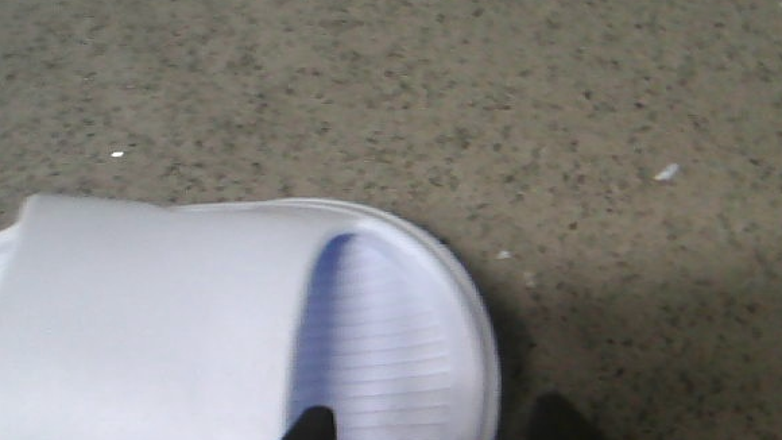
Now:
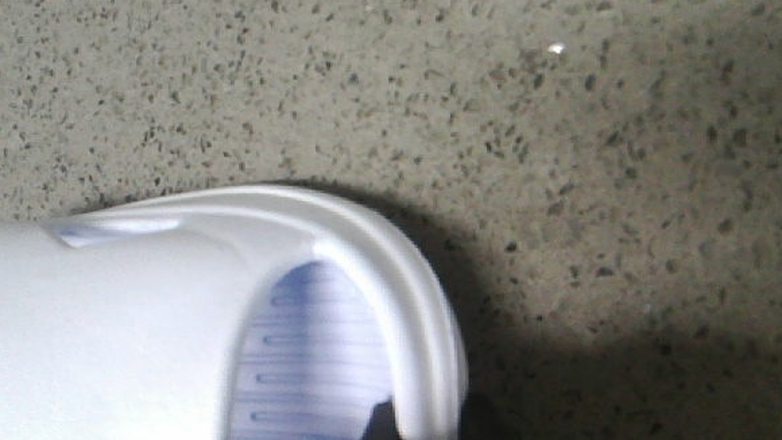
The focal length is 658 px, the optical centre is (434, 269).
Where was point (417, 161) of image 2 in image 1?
[381, 186]
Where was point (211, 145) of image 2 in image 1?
[224, 174]
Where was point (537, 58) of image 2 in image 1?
[462, 129]
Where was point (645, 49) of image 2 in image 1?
[526, 128]
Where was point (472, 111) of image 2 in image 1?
[420, 157]
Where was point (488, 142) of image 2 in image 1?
[430, 175]
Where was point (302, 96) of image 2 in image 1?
[300, 145]
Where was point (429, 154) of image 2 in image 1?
[390, 182]
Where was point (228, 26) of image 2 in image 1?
[246, 99]
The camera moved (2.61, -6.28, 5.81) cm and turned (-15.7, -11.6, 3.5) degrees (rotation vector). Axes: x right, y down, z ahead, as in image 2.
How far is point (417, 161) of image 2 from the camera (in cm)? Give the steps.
Match in image 1: (381, 186)
Lens distortion: small
Corrected for the turn = (381, 186) rotated by (15.7, 11.6, -3.5) degrees = (505, -10)
Parallax in y = -10 - 161 = -171 px
Pixels from centre = -10 - 269 = -279 px
Depth = (focal length * move down - pixels from centre * move ahead) / parallax = (658 * (-6.28) - (-279) * 5.81) / (-171) = (-4132.24 - (-1620.99)) / (-171) = -2511.25 / (-171) = 14.7 cm
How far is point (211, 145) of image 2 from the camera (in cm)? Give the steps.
Match in image 1: (224, 174)
Lens distortion: small
Corrected for the turn = (224, 174) rotated by (15.7, 11.6, -3.5) degrees = (343, -4)
Parallax in y = -4 - 145 = -149 px
Pixels from centre = -4 - 269 = -273 px
Depth = (focal length * move down - pixels from centre * move ahead) / parallax = (658 * (-6.28) - (-273) * 5.81) / (-149) = (-4132.24 - (-1586.13)) / (-149) = -2546.11 / (-149) = 17.1 cm
